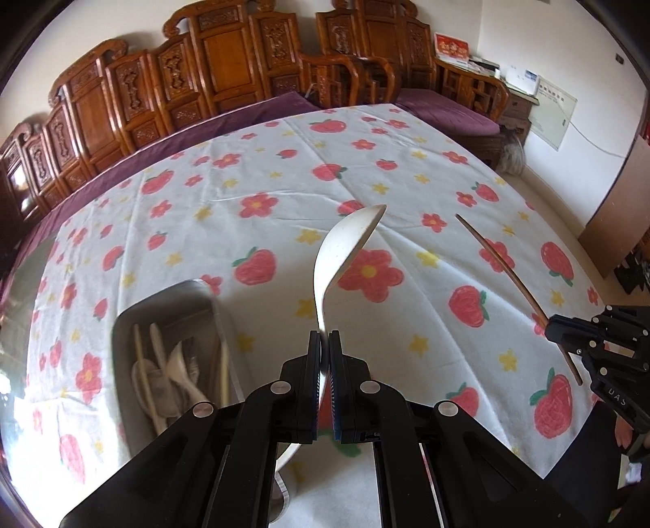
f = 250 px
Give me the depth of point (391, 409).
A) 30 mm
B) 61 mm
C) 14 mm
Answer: B) 61 mm
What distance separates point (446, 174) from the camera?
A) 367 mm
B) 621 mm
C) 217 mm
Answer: A) 367 mm
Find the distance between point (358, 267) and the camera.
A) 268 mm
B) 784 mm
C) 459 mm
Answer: A) 268 mm
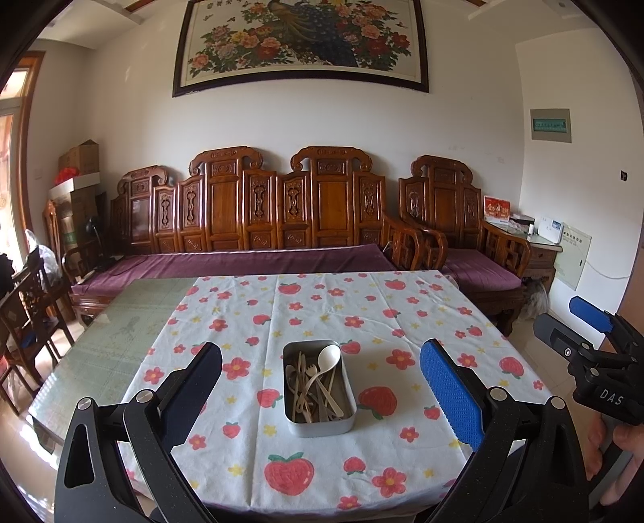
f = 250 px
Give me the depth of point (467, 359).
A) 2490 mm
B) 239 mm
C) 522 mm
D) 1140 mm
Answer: C) 522 mm
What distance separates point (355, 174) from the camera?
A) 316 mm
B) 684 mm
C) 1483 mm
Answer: C) 1483 mm
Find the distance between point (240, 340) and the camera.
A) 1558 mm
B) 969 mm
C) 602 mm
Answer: C) 602 mm
